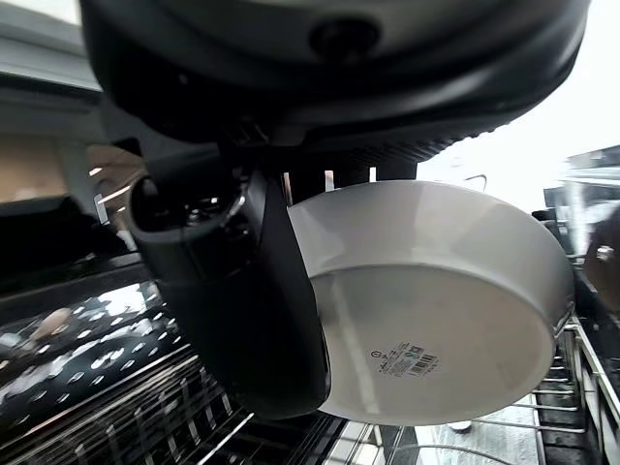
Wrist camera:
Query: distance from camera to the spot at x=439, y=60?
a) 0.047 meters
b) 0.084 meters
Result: a)
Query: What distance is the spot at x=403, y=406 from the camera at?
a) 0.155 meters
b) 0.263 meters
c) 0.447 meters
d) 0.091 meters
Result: a)
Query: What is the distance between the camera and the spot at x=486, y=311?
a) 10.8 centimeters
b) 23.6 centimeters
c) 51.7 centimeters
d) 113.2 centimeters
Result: a)
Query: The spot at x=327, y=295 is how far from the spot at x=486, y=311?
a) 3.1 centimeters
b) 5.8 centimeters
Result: b)
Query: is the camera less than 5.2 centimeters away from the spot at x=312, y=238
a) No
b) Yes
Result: a)
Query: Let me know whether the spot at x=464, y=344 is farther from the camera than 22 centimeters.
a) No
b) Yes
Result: a)
